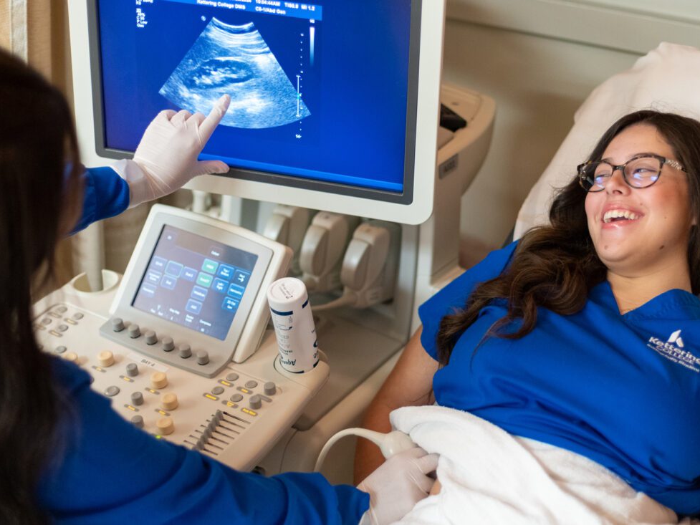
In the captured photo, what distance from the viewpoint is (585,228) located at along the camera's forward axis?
58.4 inches

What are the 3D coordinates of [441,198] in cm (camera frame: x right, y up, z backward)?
(17, 12, -162)

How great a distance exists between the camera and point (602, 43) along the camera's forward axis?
1.84 m

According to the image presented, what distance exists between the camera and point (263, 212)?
1807 millimetres

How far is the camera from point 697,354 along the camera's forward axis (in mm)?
1268

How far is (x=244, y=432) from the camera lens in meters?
1.30

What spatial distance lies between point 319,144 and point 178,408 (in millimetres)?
476

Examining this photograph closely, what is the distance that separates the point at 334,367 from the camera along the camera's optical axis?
167cm

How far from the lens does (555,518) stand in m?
1.16

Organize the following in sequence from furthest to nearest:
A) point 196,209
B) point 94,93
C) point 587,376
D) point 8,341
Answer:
1. point 196,209
2. point 94,93
3. point 587,376
4. point 8,341

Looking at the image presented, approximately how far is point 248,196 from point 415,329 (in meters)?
0.46

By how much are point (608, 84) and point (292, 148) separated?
618 mm

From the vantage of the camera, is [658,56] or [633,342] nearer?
[633,342]

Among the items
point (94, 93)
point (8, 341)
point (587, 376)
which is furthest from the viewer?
point (94, 93)

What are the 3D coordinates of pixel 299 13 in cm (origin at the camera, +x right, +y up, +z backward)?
(-8, 39, -139)

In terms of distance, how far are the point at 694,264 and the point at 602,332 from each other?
0.21 meters

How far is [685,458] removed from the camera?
46.5 inches

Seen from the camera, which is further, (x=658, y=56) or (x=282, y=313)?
(x=658, y=56)

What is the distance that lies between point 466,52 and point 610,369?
3.43 feet

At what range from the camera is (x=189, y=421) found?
51.9 inches

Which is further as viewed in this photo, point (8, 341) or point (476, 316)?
point (476, 316)

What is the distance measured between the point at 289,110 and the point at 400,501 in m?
0.65

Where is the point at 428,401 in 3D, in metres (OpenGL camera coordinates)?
(0.14, -0.24, -1.56)
